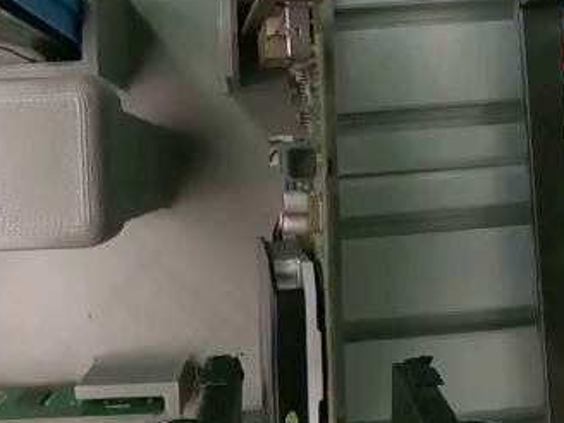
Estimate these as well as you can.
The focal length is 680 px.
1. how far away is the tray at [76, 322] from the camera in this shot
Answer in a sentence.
It's 25.5 centimeters away.
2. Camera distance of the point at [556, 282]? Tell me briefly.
24.5 centimeters or so.
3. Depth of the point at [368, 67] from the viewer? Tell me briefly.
Looks like 25.6 centimeters.
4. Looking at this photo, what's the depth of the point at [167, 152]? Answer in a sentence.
The camera is 24.6 centimeters from the point at [167, 152].
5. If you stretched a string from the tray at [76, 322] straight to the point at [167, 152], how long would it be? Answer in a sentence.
It comes to 7.3 centimeters.
